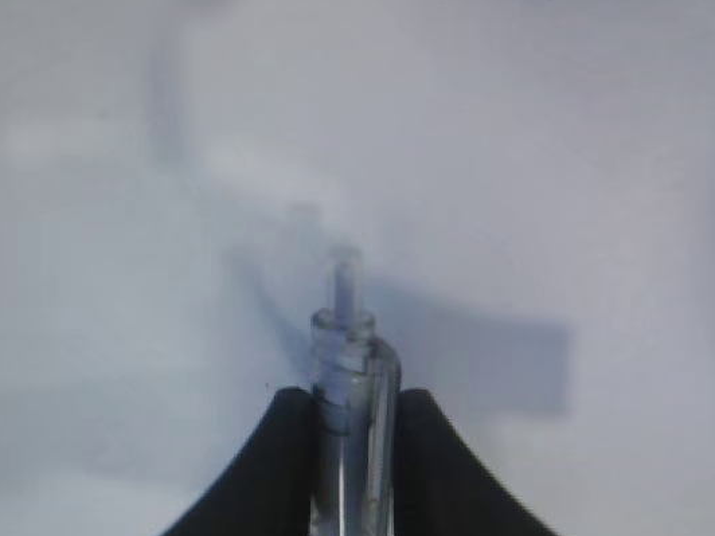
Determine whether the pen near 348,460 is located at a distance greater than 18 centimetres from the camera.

No.

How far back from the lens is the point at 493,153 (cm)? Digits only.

11.9

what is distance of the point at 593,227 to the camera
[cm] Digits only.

12.2

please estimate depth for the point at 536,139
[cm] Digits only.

11.8

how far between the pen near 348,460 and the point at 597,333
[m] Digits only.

0.054

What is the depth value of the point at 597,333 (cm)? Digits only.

12.7

